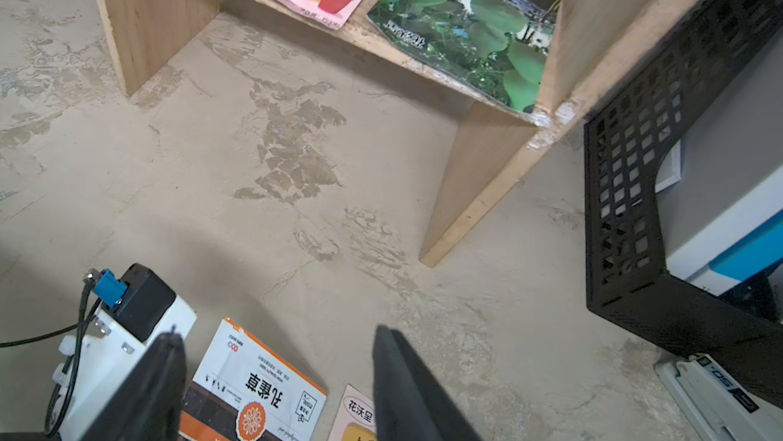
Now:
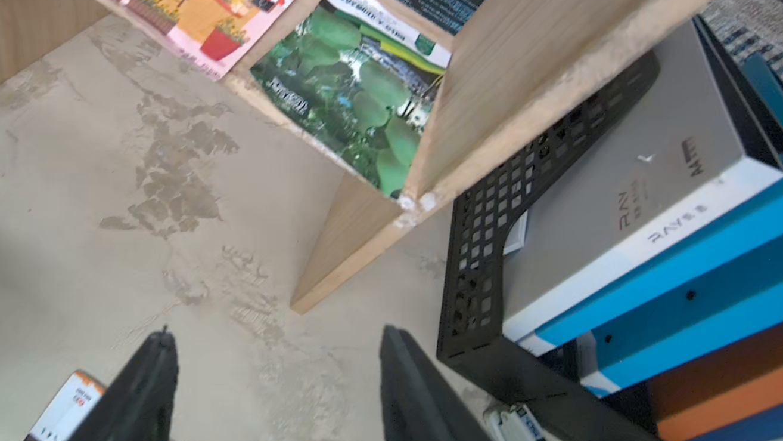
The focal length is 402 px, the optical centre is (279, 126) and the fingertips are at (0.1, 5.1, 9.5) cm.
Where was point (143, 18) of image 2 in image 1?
out of view
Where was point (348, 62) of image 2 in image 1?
out of view
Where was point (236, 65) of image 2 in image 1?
[351, 16]
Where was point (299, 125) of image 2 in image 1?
[419, 60]
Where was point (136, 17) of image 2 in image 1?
out of view
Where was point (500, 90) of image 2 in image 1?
out of view
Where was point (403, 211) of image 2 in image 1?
[538, 129]
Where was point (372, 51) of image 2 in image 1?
out of view
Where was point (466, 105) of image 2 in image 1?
[594, 12]
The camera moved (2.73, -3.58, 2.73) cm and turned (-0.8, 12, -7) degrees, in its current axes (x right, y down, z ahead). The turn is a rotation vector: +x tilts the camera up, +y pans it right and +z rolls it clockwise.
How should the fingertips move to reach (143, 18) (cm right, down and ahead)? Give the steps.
Same point in image 1: out of view, so can't triangulate
Depth ≈ 24.8 cm
Right of the camera ≈ -8.3 cm
Down from the camera ≈ -6.2 cm
From the fingertips = (right, down, depth) − fingertips = (-8.3, -6.2, 24.8) − (0.1, 5.1, 9.5) = (-8.4, -11.3, 15.3) cm
Between the fingers? no
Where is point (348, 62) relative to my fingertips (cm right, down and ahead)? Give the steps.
Same point in image 1: out of view, so can't triangulate
Depth ≈ 29.6 cm
Right of the camera ≈ 5.1 cm
Down from the camera ≈ -4.4 cm
From the fingertips = (right, down, depth) − fingertips = (5.1, -4.4, 29.6) − (0.1, 5.1, 9.5) = (5.0, -9.5, 20.1) cm
Between the fingers? no
